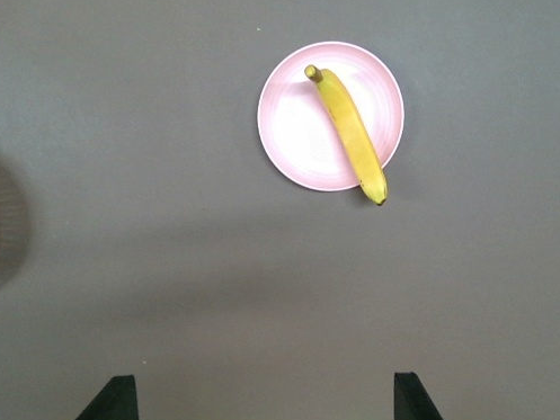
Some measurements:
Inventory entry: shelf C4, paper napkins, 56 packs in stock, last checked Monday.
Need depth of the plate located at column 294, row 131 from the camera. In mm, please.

606

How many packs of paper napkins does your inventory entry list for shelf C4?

The entry lists 56 packs of paper napkins.

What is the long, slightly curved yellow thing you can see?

A banana.

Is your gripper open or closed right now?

My gripper is open.

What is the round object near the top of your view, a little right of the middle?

It is a pink plate.

